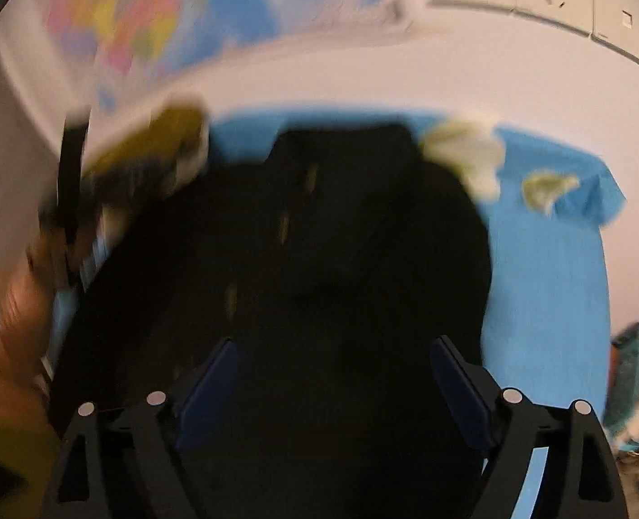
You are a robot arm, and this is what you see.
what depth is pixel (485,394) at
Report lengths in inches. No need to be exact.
3 in.

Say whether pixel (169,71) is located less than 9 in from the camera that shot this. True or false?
False.

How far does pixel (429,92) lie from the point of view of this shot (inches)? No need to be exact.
11 in.

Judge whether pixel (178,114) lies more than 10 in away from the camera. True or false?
True.

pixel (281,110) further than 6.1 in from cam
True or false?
True.

